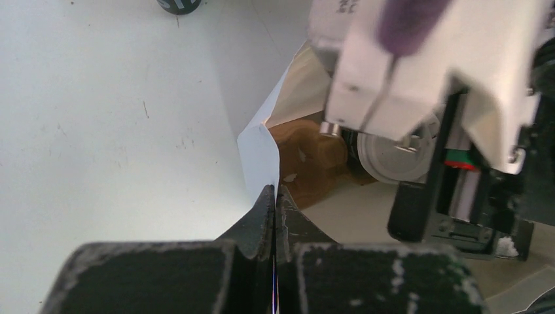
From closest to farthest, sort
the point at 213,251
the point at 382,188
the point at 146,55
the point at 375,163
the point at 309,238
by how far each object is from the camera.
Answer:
1. the point at 213,251
2. the point at 309,238
3. the point at 375,163
4. the point at 382,188
5. the point at 146,55

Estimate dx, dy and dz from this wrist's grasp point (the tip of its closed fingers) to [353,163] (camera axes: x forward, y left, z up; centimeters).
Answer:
(19.1, -9.2, 1.1)

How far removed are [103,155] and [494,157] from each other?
421 mm

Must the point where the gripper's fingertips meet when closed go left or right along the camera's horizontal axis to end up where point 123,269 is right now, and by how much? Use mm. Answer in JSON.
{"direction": "left", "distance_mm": 16}

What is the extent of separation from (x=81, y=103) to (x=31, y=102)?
0.223 feet

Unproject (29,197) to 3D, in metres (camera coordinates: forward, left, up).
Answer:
(0.368, 0.329, -0.053)

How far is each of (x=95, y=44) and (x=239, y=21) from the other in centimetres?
20.9

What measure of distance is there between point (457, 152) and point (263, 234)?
0.084 m

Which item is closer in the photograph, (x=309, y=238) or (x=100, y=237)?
(x=309, y=238)

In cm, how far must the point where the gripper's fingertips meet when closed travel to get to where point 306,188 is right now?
20.5

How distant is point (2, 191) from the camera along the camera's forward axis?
368 millimetres

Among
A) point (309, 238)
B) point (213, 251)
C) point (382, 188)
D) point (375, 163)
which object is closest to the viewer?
point (213, 251)

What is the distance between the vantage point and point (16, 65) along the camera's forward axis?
0.391 metres

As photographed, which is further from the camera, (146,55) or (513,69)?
(146,55)

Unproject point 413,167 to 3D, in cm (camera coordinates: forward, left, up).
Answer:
(29.3, -14.1, -0.9)

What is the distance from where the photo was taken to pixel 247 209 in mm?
378

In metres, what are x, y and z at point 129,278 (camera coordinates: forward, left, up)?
(0.031, 0.017, -0.013)

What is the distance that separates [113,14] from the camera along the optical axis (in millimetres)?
406

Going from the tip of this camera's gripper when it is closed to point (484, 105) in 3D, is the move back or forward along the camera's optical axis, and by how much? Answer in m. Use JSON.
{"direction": "back", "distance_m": 0.063}

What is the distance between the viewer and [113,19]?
40.5cm

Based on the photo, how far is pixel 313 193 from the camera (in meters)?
0.350

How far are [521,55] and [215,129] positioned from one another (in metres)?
0.346

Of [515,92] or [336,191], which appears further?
[336,191]

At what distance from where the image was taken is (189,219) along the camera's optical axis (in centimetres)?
37.3

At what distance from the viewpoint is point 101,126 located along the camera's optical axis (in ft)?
1.260

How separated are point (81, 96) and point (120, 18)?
0.416ft

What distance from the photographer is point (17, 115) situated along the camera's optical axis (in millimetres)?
381
